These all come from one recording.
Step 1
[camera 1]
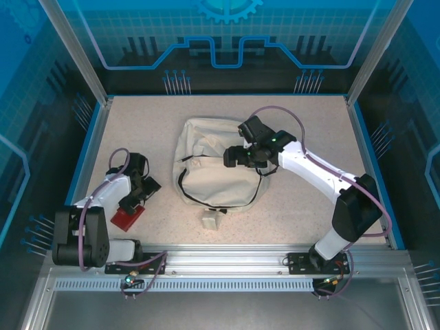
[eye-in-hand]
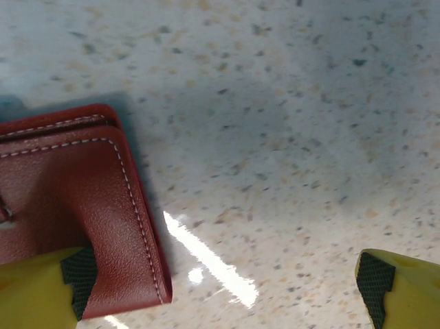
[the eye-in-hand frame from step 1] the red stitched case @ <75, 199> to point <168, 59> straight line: 2.2 inches.
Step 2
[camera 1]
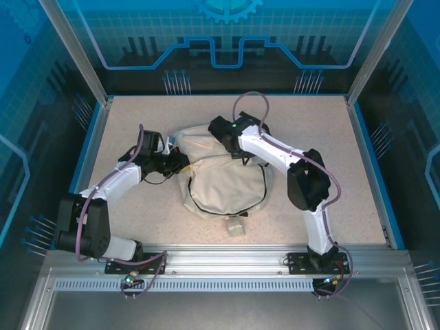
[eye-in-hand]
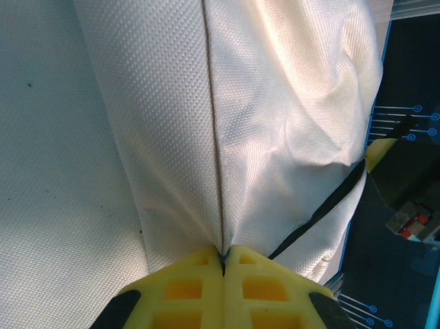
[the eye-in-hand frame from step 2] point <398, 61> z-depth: 27.5 inches.
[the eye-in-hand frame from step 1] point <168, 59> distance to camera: 3.4 inches.
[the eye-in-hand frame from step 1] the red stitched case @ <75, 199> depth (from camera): 3.6 inches.
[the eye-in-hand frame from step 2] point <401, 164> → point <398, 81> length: 24.7 inches.
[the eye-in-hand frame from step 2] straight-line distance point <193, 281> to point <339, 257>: 29.6 inches.
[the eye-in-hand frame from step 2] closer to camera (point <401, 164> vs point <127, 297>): Point <127, 297>.
